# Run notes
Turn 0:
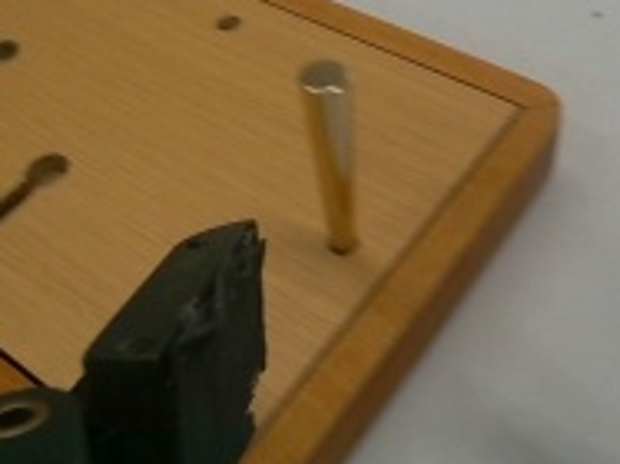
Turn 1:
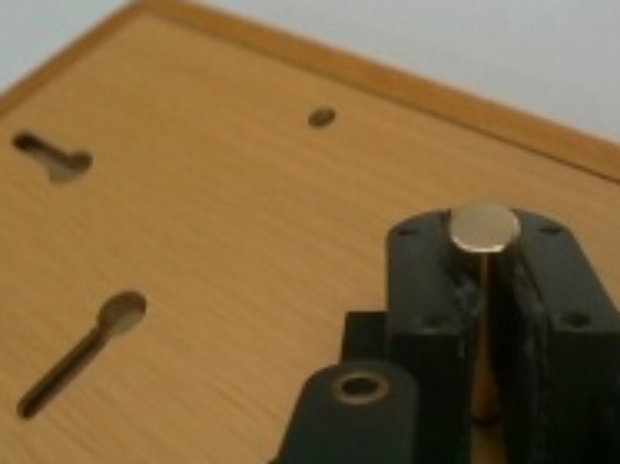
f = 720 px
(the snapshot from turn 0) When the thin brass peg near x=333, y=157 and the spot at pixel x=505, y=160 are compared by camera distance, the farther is the spot at pixel x=505, y=160.
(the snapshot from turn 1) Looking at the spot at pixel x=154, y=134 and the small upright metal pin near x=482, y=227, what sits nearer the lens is the small upright metal pin near x=482, y=227.
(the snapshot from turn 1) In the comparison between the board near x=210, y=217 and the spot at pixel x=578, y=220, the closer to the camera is the spot at pixel x=578, y=220.
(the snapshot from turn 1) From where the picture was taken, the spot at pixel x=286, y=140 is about 166 mm away.
